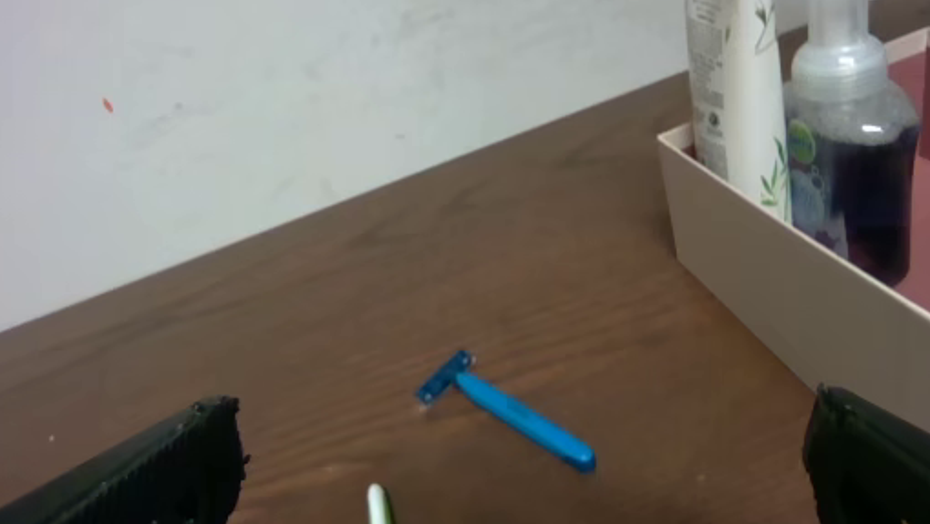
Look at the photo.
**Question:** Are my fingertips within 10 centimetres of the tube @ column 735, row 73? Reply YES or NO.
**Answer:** NO.

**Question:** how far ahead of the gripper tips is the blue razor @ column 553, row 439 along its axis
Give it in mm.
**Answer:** The blue razor @ column 553, row 439 is 137 millimetres ahead.

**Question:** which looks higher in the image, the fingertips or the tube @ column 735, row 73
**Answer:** In the image, the tube @ column 735, row 73 appears higher than the fingertips.

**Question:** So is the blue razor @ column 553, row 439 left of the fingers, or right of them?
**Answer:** From what I can see, right.

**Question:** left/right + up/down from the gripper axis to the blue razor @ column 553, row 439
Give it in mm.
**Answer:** Move the gripper 21 millimetres to the right and 151 millimetres down.

